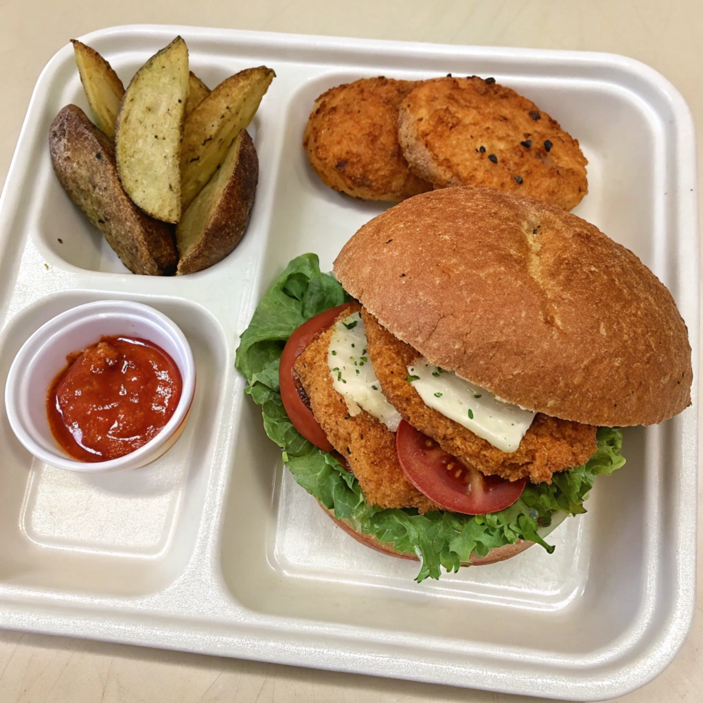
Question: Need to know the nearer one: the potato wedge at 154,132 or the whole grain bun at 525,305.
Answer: the whole grain bun

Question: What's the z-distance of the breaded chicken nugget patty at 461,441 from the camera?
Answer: 22.3 centimetres

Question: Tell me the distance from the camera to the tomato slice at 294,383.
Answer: 25.8 centimetres

